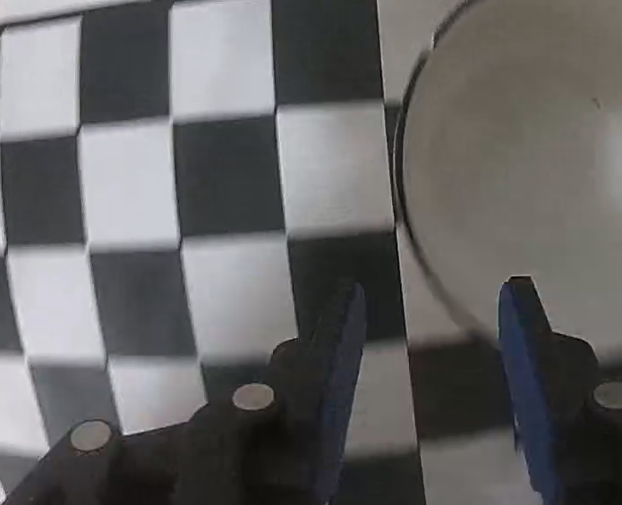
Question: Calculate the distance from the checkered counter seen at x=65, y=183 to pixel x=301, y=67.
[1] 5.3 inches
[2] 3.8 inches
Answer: 2

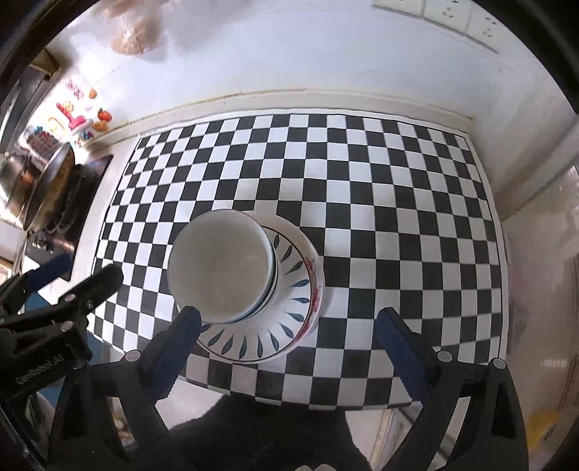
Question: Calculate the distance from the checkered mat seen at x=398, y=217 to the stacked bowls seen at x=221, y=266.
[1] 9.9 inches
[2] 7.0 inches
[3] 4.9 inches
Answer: 1

